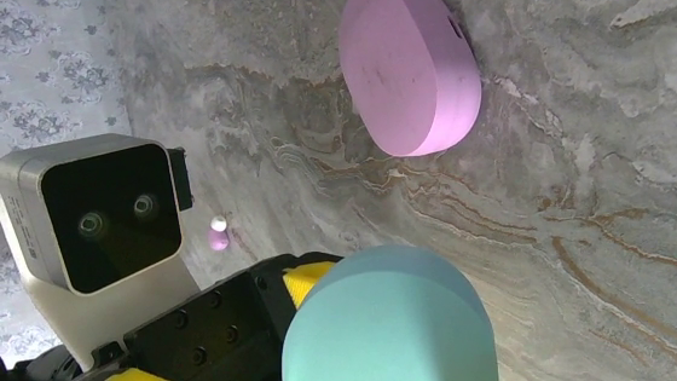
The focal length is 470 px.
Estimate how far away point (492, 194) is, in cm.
16.0
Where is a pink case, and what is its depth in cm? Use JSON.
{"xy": [409, 67], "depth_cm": 14.1}
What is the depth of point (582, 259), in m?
0.139
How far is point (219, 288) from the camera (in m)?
0.184
